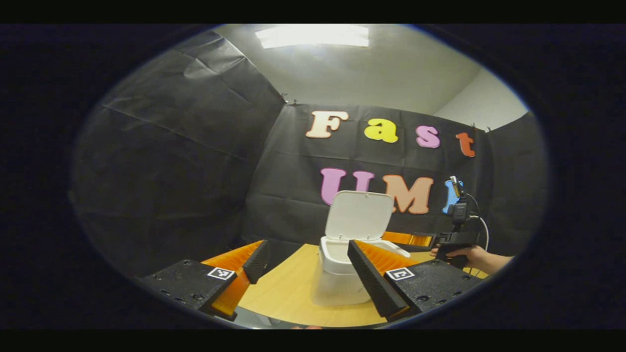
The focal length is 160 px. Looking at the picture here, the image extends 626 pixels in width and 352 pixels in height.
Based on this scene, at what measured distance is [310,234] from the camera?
0.894m

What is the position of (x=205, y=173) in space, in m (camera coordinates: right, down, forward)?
(-0.469, -0.017, 0.576)

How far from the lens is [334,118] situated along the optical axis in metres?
1.071

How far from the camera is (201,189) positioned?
1.844 feet

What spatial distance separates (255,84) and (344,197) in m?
0.889

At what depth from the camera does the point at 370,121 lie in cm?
102.2

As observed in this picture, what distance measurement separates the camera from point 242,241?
2.887 feet

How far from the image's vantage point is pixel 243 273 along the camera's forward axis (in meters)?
0.074

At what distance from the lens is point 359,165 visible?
937 millimetres

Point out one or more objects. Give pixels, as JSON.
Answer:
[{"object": "light wooden table", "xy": [286, 291]}, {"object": "white desktop bin", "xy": [336, 279]}]

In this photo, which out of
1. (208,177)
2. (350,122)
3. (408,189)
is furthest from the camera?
(350,122)

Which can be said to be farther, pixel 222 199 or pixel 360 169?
pixel 360 169

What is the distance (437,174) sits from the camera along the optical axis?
82.1 centimetres

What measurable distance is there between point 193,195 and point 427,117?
1.602m

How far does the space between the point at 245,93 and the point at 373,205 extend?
871mm

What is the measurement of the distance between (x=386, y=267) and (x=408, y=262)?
0.057 feet

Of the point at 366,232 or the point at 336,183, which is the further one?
the point at 336,183

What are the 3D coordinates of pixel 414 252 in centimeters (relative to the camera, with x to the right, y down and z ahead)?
(68.7, 58.1, 78.4)
